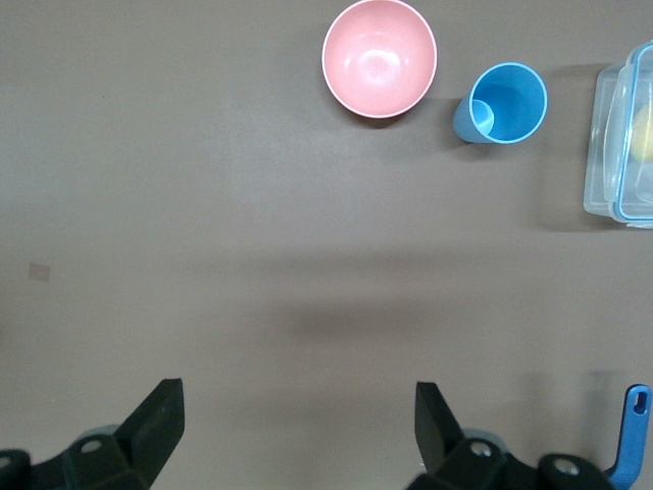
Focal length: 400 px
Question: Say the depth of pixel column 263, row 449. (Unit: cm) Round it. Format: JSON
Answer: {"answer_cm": 59}

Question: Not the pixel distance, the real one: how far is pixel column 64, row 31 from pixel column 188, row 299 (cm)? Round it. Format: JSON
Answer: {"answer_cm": 39}

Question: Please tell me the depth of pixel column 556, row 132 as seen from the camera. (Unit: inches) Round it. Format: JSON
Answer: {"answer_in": 20}

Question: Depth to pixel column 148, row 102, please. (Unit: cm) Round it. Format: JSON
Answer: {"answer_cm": 52}

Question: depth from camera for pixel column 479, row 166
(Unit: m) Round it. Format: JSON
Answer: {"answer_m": 0.53}

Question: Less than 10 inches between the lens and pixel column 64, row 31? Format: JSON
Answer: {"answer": false}

